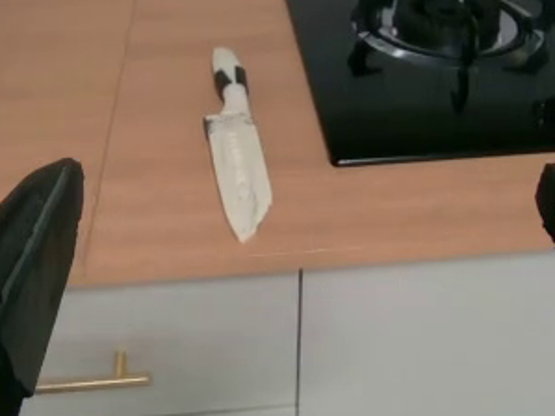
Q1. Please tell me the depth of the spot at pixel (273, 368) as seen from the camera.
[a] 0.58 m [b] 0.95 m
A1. a

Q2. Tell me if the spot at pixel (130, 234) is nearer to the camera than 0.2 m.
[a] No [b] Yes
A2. a

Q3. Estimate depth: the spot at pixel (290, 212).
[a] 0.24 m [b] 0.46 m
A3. b

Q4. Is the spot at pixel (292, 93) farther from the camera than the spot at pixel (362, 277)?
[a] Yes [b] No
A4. a

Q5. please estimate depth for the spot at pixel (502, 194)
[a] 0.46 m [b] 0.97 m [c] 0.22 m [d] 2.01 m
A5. a

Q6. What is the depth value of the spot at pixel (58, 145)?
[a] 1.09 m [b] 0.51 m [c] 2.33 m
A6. b

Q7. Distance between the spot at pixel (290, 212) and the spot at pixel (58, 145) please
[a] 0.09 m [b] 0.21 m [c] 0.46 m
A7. b

